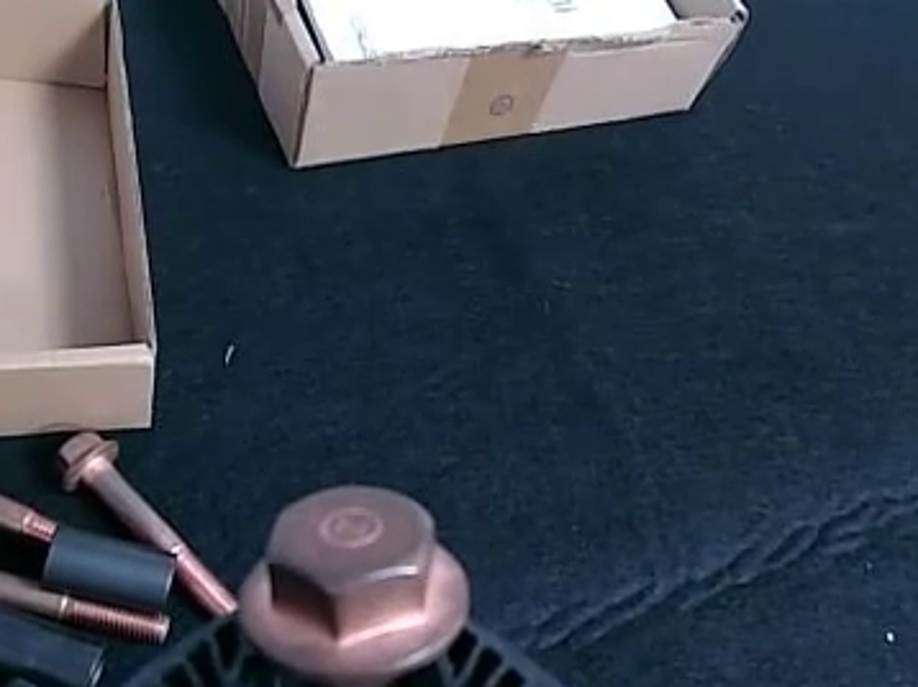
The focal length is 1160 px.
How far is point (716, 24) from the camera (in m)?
0.446
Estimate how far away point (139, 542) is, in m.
0.330
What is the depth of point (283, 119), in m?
0.415
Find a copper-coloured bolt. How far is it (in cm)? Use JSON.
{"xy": [85, 455], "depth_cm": 33.0}
